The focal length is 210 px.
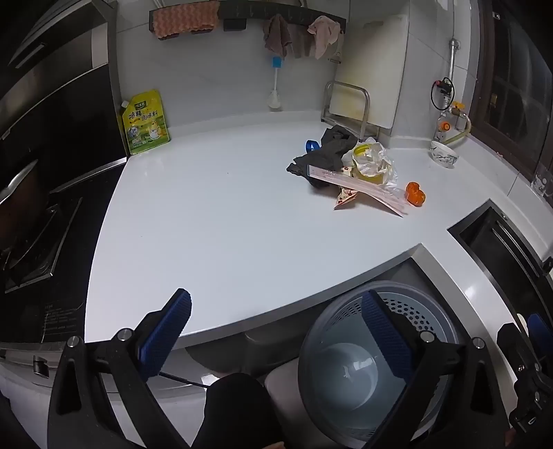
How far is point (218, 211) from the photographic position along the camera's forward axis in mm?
308

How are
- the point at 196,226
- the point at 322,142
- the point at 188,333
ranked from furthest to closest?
the point at 322,142 → the point at 196,226 → the point at 188,333

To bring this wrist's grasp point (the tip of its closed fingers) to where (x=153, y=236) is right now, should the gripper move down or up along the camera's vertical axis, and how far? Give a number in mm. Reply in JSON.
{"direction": "up", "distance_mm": 28}

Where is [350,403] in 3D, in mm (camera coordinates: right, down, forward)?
(171, 398, 348)

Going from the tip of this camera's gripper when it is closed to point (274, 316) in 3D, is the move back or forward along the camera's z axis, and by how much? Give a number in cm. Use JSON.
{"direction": "forward", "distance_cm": 8.7}

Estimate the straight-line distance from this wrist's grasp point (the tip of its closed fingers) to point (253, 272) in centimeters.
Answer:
10.9

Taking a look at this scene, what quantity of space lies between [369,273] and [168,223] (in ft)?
0.953

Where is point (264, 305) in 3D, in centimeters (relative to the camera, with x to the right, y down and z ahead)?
(-1.2, 7.5, 20.7)

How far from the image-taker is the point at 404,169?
1.530 feet

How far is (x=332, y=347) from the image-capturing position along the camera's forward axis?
44.5 cm

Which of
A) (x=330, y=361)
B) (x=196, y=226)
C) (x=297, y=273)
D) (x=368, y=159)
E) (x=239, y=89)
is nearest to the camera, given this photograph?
(x=297, y=273)

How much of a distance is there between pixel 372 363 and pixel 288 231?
0.417m

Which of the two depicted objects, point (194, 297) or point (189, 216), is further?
point (189, 216)

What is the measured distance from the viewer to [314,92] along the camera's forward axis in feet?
2.047

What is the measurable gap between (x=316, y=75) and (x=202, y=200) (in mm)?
603

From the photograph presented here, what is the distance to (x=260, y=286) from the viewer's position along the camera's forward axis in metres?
0.223

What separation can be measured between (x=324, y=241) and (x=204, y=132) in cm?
52.9

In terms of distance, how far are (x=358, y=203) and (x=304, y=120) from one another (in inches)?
19.60

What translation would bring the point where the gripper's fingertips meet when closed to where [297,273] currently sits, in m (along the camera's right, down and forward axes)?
(0.024, 0.012, 0.107)

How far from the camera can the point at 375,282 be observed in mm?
301

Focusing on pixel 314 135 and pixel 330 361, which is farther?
pixel 314 135

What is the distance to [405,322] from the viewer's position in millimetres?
72

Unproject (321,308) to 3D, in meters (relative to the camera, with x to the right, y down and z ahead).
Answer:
(0.064, 0.110, 0.285)

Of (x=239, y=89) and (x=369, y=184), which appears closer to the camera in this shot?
(x=369, y=184)

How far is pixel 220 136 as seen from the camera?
544 mm

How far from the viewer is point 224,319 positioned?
193 mm

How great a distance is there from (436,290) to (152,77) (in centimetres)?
83.5
